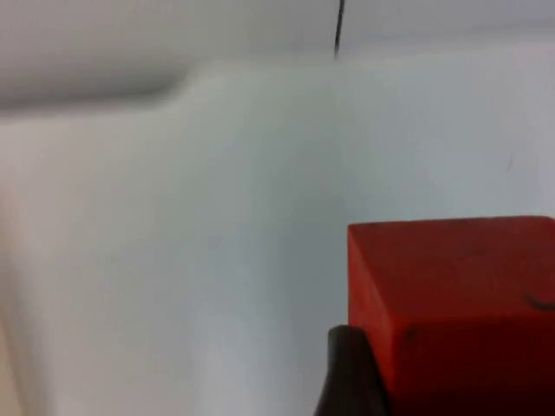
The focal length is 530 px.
- How far is pixel (270, 166) from where the picture was taken? Round it. Say it as you would aloud.
- Forty-four centimetres
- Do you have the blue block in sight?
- No
- Where in the image can you see the red block?
- (452, 294)
- So how far away from us is pixel (46, 296) in this picture? Round it. Say it as you would aloud.
- Forty-two centimetres
